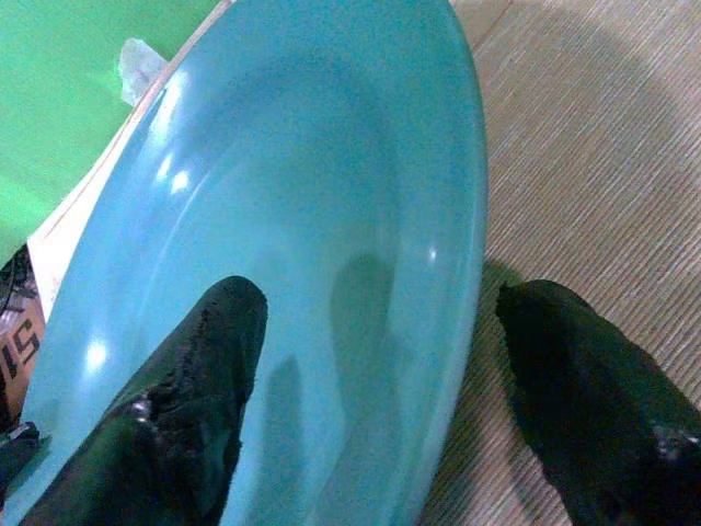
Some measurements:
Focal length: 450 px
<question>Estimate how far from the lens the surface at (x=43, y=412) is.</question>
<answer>about 0.195 metres</answer>
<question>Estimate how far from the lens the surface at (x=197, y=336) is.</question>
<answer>about 0.073 metres</answer>
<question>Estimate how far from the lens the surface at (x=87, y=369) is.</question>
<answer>about 0.201 metres</answer>
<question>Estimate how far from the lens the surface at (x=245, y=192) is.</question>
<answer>about 0.175 metres</answer>
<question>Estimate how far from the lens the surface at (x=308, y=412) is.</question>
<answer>about 0.114 metres</answer>
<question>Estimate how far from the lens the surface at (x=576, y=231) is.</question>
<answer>about 0.111 metres</answer>
